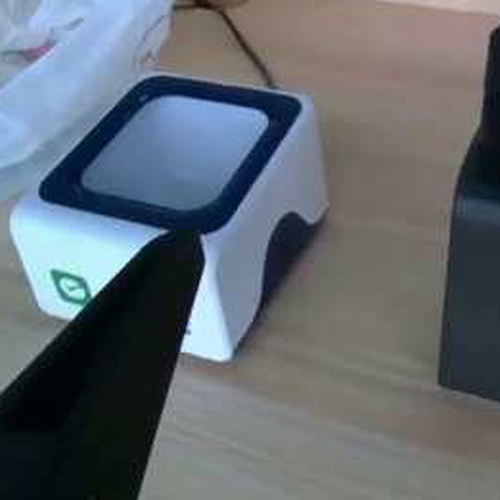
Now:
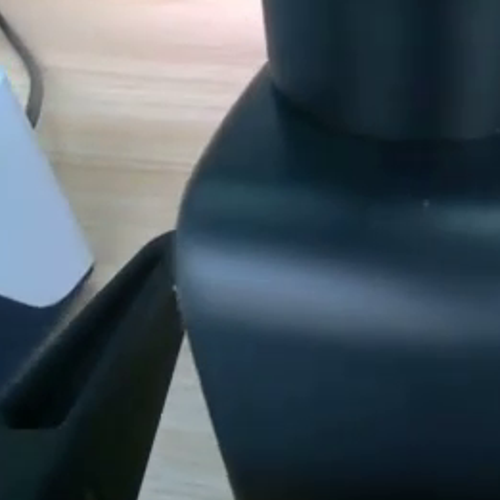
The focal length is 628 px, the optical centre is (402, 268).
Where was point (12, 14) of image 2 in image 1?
[240, 25]
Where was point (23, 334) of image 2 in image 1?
[302, 238]
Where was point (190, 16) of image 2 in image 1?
[362, 35]
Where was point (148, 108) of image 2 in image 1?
[341, 106]
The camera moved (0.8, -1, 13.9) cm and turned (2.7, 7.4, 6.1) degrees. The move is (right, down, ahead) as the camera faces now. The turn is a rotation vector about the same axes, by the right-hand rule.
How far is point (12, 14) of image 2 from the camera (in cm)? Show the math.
Match in image 1: (240, 25)
Lens distortion: small
With the camera's turn undone = (240, 25) rotated by (-2.7, -7.4, -6.1) degrees = (129, 72)
Shift in x = 129 - 12 = 117 px
Pixels from centre = 129 - 402 = -273 px
Depth = (focal length · move right - pixels from centre · move ahead) / shift = (628 · 0.8 - (-273) · 13.9) / 117 = (502.4 - (-3794.7)) / 117 = 4297.1 / 117 = 36.7 cm
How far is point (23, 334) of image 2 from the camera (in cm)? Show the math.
Match in image 1: (302, 238)
Lens distortion: small
With the camera's turn undone = (302, 238) rotated by (-2.7, -7.4, -6.1) degrees = (216, 283)
Shift in x = 216 - 23 = 193 px
Pixels from centre = 216 - 402 = -186 px
Depth = (focal length · move right - pixels from centre · move ahead) / shift = (628 · 0.8 - (-186) · 13.9) / 193 = (502.4 - (-2585.4)) / 193 = 3087.8 / 193 = 16.0 cm
